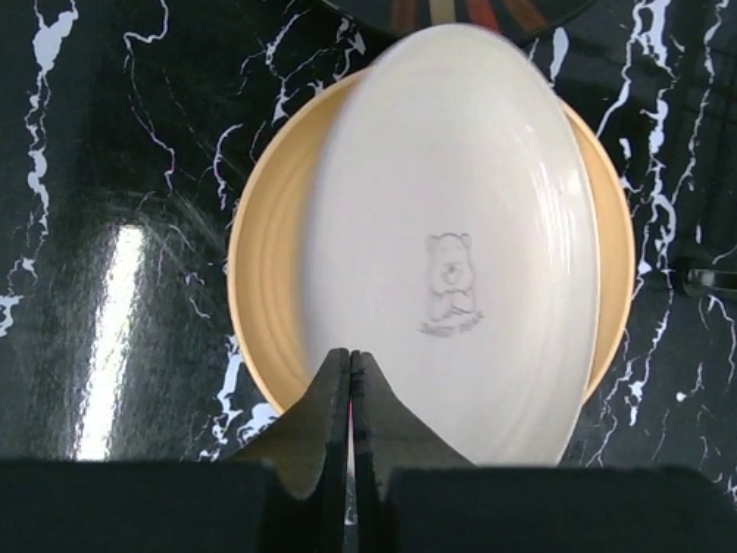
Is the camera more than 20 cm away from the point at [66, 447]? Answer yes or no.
Yes.
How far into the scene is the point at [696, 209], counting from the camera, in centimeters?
Approximately 32.7 cm.
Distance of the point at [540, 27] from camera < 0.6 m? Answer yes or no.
Yes.
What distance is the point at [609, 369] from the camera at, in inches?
Approximately 12.8 in.
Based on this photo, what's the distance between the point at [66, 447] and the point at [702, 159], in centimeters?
Approximately 36.7 cm.
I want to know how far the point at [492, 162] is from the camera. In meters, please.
Approximately 0.256 m.
